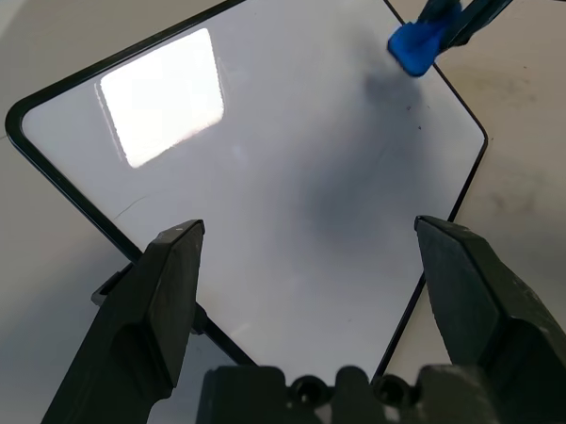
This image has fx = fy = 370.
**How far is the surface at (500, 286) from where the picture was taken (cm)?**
7.9 cm

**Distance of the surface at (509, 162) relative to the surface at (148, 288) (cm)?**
31.3 cm

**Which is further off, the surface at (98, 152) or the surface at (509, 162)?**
The surface at (509, 162)

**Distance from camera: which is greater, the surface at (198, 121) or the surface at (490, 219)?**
The surface at (490, 219)

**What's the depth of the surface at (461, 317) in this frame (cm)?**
9.0 cm

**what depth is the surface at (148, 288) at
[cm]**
8.4 cm

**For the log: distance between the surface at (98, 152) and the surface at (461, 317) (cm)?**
15.3 cm

